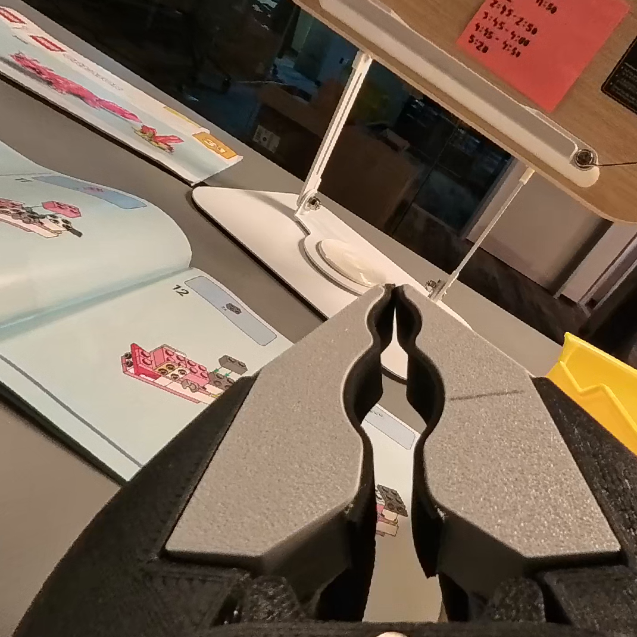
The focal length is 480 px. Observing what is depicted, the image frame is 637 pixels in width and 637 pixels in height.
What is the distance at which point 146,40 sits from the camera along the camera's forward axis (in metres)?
3.646

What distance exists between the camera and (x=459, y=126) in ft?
12.607

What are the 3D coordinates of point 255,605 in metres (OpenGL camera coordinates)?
(-0.007, -0.035, -0.060)

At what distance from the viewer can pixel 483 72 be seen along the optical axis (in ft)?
0.983

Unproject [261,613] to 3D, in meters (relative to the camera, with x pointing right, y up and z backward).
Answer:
(-0.006, -0.035, -0.059)

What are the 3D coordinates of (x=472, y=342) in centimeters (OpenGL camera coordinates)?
(3.6, -0.5, -10.2)

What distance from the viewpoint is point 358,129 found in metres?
2.750

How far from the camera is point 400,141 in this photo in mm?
3611

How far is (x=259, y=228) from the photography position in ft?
1.239

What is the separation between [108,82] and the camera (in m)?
0.469

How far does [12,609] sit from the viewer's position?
0.436 feet

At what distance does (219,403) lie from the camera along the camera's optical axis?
0.312 feet
